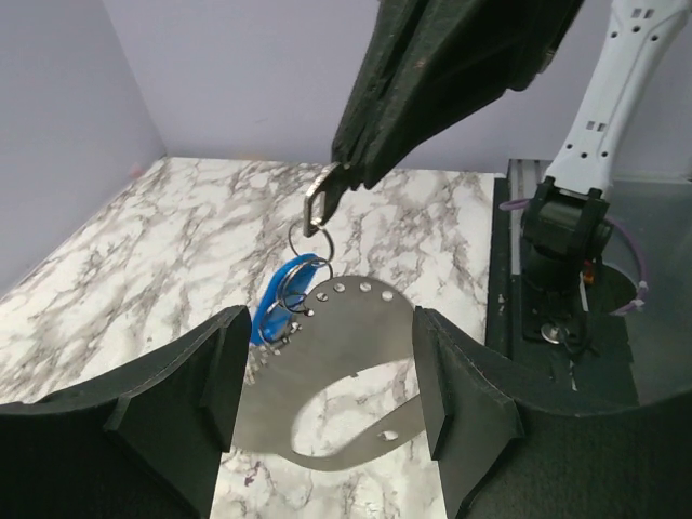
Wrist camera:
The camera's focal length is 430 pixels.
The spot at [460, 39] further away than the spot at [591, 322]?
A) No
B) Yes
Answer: A)
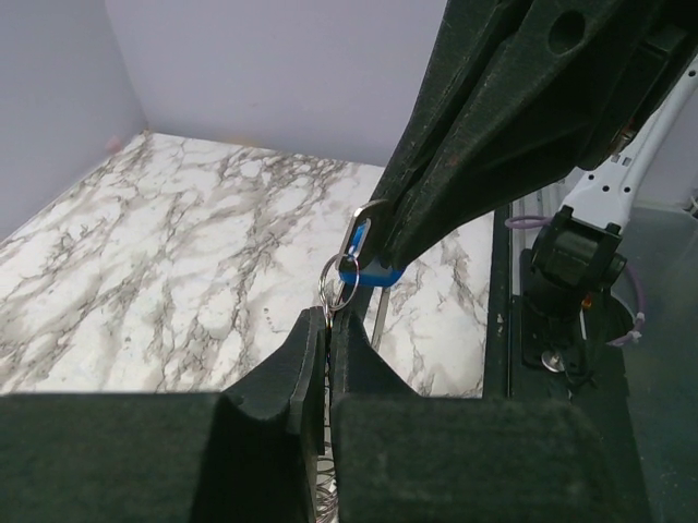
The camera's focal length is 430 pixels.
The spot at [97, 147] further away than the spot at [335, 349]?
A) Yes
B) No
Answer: A)
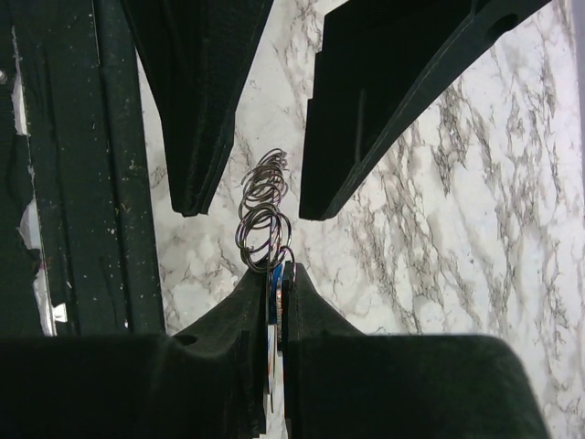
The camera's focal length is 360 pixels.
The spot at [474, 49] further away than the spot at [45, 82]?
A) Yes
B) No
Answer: B)
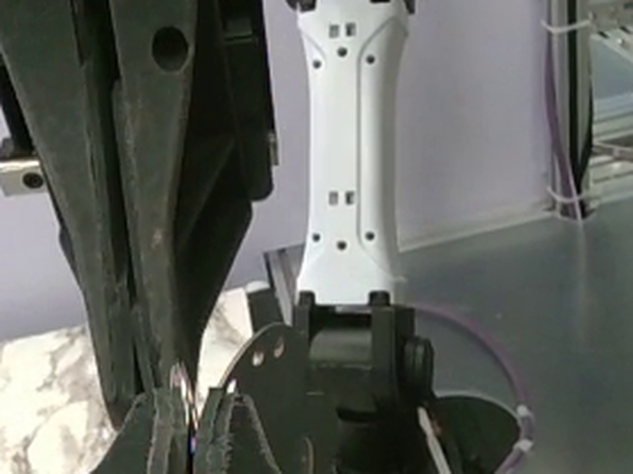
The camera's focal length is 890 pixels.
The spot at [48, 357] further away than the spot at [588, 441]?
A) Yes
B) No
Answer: A)
